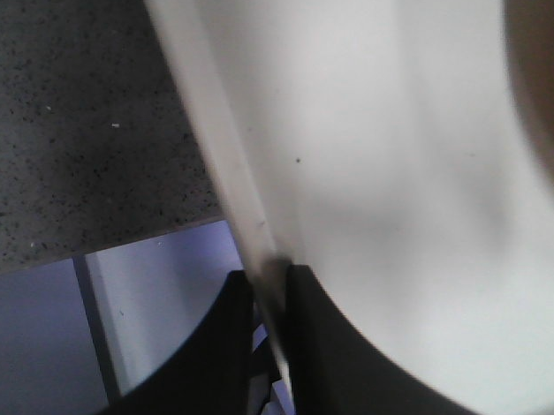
> From the camera's point of view, is pixel (400, 224) or pixel (147, 285) farther away?
Pixel (147, 285).
> What's the camera's distance to pixel (449, 185)?
13.6 centimeters.
> How far away from the viewer does pixel (514, 332) sit?
14.9 centimeters.
> What's the distance from my viewpoint to pixel (179, 109)?
22.6 centimeters.
> What is the depth value of pixel (444, 380)?
15.1 centimeters.
> Depth to pixel (11, 335), please.
86.5 centimeters.
> What's the distance between pixel (179, 109) and pixel (400, 224)?
13.9 centimeters.
> What is the Euclidean distance between pixel (11, 335) and pixel (147, 285)?
28.0 centimeters.
